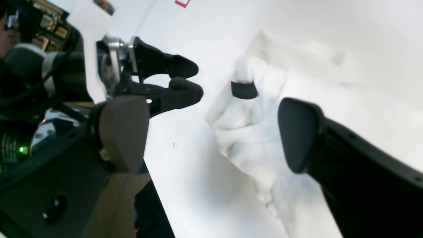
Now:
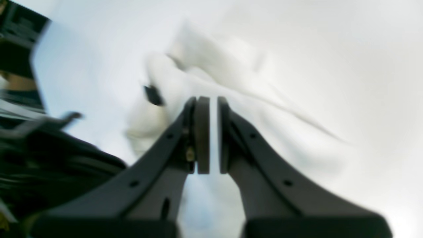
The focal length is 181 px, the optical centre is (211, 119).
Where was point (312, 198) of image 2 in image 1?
on the gripper
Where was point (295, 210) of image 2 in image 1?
on the gripper
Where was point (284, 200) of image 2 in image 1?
on the gripper
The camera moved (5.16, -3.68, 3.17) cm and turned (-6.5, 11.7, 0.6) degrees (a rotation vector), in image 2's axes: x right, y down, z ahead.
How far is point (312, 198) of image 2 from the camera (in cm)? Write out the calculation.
In image 1: it moves with the camera, so can't triangulate
Depth by eye ~ 5.3 cm
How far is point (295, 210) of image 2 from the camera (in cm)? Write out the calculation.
In image 1: it moves with the camera, so can't triangulate
Depth by eye ~ 5.0 cm
